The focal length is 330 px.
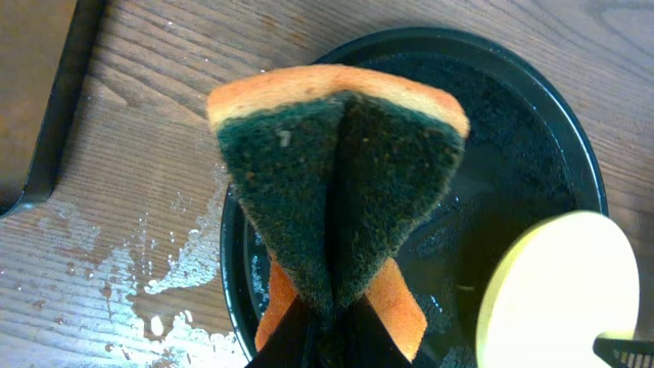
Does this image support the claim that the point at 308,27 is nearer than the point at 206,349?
No

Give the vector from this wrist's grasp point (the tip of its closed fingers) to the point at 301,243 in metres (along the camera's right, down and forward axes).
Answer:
(-0.005, -0.021, -0.022)

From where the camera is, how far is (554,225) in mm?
292

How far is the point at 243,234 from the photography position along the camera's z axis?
25.7cm

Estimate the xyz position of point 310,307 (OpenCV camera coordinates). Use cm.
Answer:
(-0.5, 2.8, 7.6)

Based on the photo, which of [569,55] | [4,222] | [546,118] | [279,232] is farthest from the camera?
[569,55]

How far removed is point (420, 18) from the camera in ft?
0.996

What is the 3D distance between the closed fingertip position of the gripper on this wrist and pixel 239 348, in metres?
0.199

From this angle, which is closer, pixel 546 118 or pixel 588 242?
pixel 588 242

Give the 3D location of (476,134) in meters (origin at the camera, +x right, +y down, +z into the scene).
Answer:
(0.137, -0.047, 0.308)

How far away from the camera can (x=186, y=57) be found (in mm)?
254

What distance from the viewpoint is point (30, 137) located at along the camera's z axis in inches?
8.86

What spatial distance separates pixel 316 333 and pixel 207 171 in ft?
0.671

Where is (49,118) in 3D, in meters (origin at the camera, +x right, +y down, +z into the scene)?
(-0.175, -0.042, 0.205)

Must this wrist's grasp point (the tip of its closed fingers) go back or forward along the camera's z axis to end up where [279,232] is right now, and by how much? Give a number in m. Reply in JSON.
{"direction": "back", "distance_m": 0.025}

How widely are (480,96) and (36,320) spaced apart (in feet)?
1.293

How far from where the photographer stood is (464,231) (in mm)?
303

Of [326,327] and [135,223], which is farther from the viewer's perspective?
[135,223]

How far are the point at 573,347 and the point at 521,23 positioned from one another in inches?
12.40

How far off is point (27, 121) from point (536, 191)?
425 millimetres

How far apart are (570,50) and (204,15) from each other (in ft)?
1.186

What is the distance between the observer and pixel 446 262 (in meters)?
0.298

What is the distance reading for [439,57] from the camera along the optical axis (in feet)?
0.979

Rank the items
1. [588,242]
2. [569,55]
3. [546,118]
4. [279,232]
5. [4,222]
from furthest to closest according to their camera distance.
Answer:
[569,55]
[546,118]
[588,242]
[4,222]
[279,232]

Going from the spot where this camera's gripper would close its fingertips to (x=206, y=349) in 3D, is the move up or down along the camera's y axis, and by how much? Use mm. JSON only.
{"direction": "down", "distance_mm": 91}

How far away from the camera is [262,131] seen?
6.3cm
